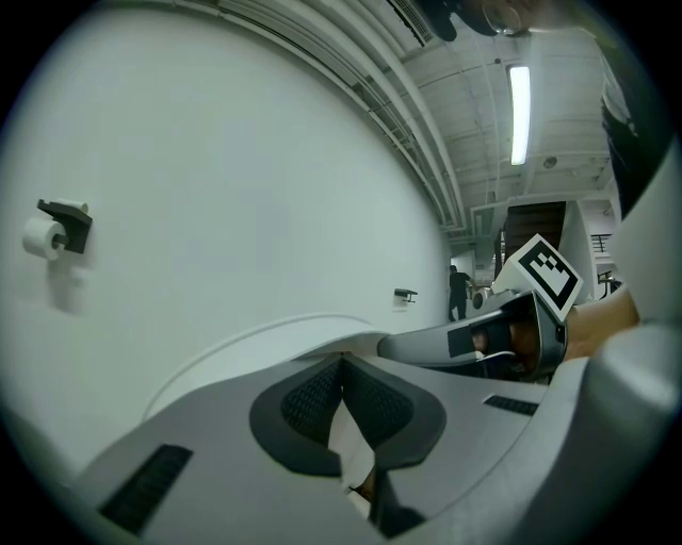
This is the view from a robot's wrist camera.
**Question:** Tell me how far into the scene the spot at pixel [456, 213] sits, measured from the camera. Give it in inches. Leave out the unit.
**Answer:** 92.7

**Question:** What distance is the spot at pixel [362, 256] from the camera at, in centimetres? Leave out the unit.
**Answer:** 92.5

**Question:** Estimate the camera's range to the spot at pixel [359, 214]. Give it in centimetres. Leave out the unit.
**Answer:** 92.3

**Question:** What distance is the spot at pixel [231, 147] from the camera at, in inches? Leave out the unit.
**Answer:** 16.7

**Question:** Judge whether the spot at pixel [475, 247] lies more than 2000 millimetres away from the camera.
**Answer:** yes

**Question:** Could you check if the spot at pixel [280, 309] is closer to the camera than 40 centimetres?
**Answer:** no

